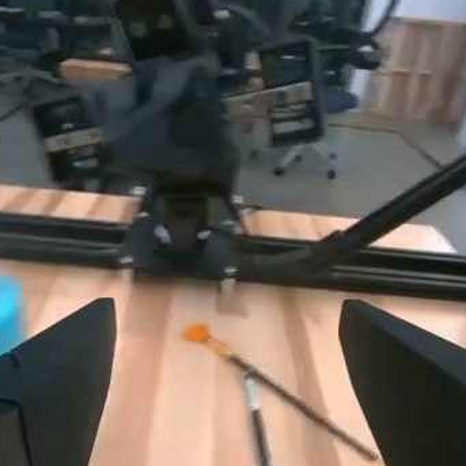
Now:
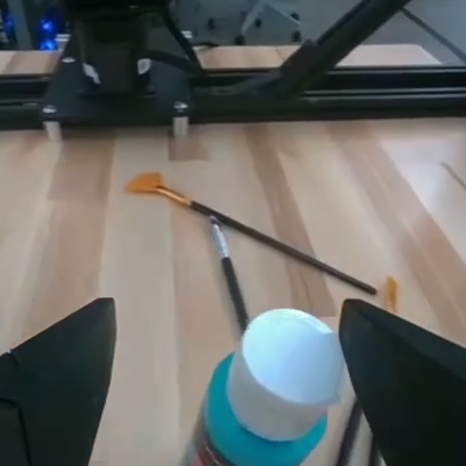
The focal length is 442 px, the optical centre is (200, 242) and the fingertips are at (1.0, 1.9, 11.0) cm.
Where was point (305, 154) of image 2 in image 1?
[327, 320]
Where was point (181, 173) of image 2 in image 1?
[225, 325]
